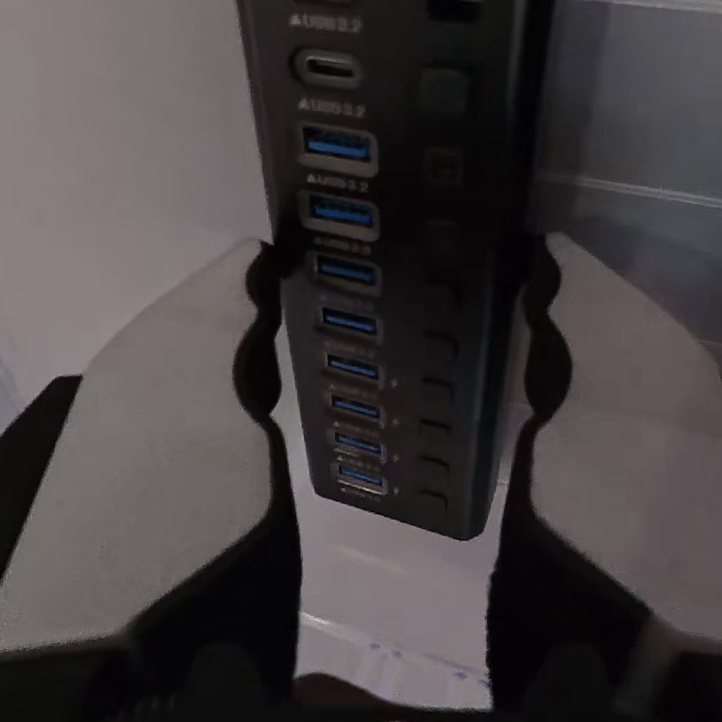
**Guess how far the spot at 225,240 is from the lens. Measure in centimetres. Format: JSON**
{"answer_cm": 17.7}

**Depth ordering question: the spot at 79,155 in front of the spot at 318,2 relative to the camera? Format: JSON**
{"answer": false}

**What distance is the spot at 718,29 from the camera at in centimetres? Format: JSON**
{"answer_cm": 10.1}

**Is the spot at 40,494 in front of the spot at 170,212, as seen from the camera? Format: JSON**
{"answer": true}

